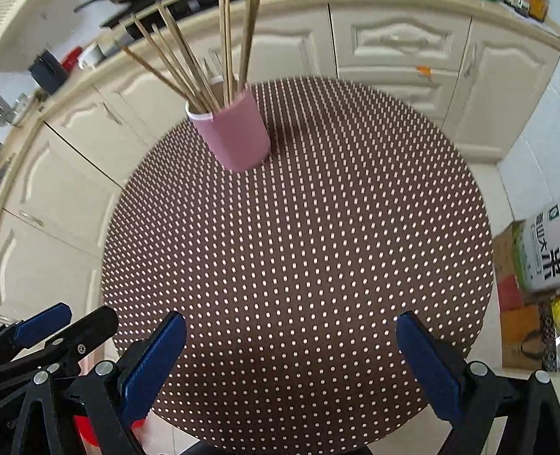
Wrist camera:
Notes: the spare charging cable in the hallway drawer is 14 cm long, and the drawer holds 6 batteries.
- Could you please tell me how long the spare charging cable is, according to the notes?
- According to the notes, the spare charging cable is 14 cm long.
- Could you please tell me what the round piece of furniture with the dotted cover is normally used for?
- It is a table, normally used for placing things on or for eating and working at.
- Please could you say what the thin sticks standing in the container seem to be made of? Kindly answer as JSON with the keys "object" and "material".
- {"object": "thin sticks", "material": "wood or bamboo"}
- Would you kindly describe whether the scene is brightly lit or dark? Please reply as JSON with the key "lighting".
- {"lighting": "brightly lit"}
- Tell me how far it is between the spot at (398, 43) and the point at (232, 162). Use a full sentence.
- Going straight from the spot at (398, 43) to the point at (232, 162) covers 60.5 cm.
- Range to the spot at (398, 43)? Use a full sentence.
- Looking through the camera, the spot at (398, 43) is about 53.6 cm away.
